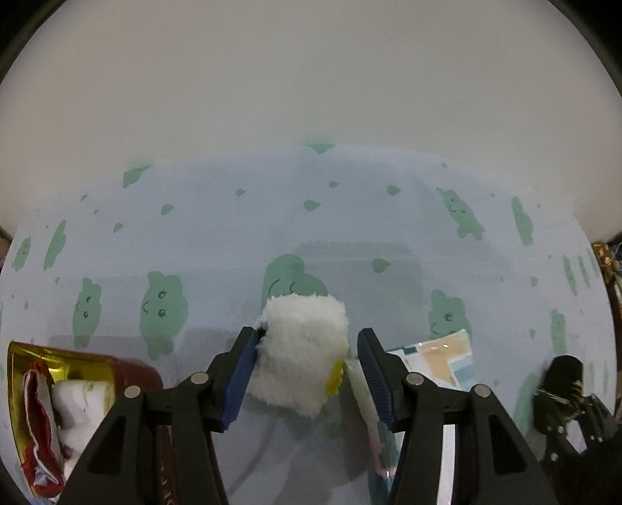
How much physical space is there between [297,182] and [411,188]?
0.108m

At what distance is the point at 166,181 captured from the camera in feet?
0.651

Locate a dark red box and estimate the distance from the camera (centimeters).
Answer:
[134,373], 10.2 centimeters

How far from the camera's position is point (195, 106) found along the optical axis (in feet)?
0.541

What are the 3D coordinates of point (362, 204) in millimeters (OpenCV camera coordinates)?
(47, -53, 194)

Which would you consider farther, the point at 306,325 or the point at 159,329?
the point at 159,329

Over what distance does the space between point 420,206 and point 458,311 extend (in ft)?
0.327

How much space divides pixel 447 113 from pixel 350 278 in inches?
7.78

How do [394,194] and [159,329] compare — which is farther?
[394,194]

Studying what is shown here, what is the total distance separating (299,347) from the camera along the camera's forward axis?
10.7cm

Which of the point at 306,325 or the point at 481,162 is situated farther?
the point at 481,162

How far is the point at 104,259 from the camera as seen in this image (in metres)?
0.162

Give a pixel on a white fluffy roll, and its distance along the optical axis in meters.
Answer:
(303, 356), 0.105 meters

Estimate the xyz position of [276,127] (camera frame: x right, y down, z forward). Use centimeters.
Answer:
(-2.9, -13.3, 19.8)

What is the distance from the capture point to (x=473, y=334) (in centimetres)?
14.8

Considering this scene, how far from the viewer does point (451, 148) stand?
21.1 cm

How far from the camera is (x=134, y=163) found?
204 mm

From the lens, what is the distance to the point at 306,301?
12.3cm

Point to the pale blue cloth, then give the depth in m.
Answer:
[350,233], 0.181 m

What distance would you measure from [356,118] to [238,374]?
22.4cm
